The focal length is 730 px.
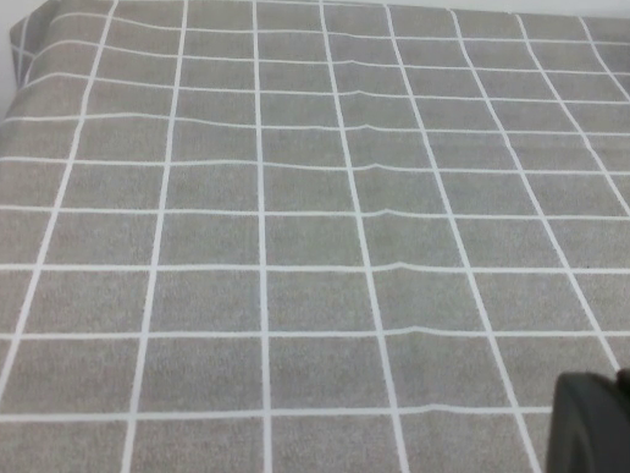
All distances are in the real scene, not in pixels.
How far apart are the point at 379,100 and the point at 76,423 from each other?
0.267m

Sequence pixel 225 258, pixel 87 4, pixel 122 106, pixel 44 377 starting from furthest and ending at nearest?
pixel 87 4, pixel 122 106, pixel 225 258, pixel 44 377

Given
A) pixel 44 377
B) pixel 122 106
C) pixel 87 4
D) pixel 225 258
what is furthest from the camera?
pixel 87 4

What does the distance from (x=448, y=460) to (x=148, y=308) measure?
5.23 inches

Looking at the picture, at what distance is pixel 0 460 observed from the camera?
248 mm

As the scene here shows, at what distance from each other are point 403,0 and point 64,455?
41.3 cm

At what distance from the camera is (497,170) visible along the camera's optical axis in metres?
0.403

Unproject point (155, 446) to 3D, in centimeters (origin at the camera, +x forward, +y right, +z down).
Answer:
(25.7, -5.5, 7.3)

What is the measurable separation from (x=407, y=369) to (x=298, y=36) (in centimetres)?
28.2

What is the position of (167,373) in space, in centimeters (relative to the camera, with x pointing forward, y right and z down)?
(28.1, -5.6, 5.2)

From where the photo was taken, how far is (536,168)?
0.409 m

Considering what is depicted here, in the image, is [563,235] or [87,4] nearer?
[563,235]

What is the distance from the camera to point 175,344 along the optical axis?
0.292m

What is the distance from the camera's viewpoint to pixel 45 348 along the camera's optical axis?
28.4 cm

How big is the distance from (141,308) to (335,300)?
0.081m

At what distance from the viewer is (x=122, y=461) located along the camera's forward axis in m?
0.252

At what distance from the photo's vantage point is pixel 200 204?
1.174ft

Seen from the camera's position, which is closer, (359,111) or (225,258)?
(225,258)

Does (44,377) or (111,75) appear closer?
(44,377)

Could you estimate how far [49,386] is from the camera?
27.1 centimetres

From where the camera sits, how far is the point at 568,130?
17.39 inches

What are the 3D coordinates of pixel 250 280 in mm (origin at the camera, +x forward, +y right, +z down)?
(322, -28, 19)

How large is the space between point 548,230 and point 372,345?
12.4 centimetres
